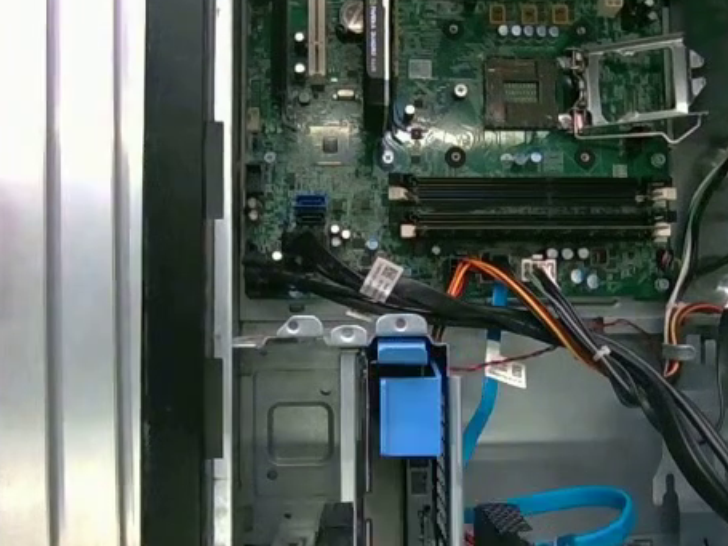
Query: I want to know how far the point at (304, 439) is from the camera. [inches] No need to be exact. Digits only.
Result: 14
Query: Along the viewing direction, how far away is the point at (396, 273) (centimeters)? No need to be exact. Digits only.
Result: 28
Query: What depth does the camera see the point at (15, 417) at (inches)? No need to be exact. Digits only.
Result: 14
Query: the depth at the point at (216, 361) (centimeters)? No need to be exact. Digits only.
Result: 20
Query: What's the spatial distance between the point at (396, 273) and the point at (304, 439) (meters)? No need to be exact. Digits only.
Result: 0.13
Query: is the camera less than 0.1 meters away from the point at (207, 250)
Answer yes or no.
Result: no
